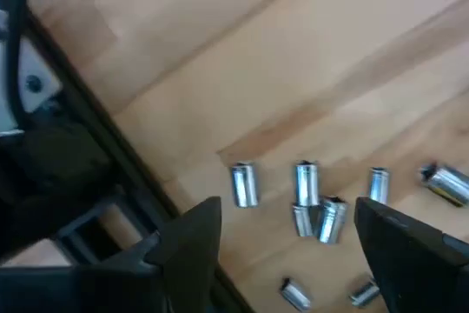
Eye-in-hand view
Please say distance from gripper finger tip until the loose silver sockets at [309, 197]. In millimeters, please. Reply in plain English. From the fingertips, the distance to the loose silver sockets at [309, 197] comes to 68 mm.
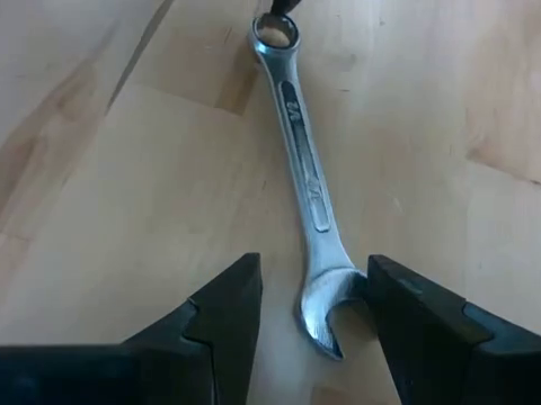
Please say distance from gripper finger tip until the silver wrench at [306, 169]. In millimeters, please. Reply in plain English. From the fingertips, the distance to the silver wrench at [306, 169] comes to 30 mm.
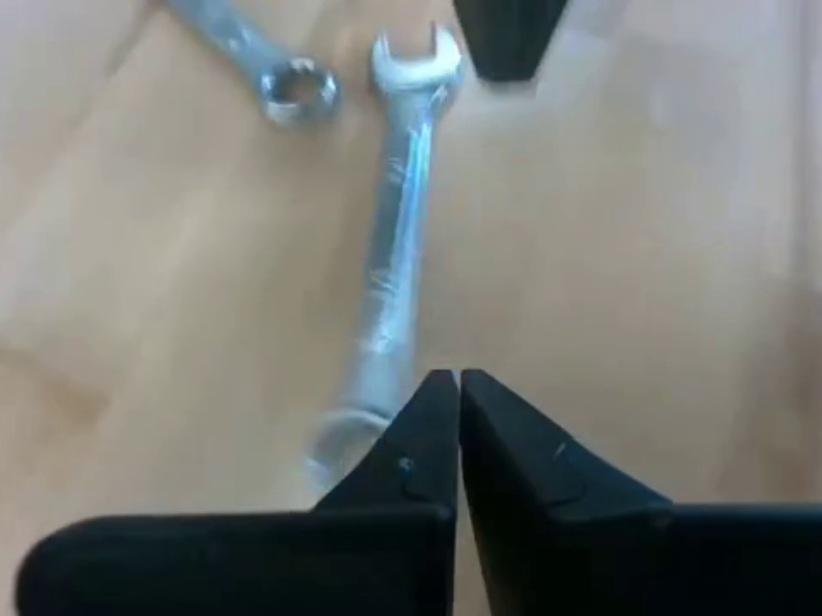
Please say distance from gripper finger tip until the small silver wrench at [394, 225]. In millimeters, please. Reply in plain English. From the fingertips, the distance to the small silver wrench at [394, 225] comes to 50 mm.
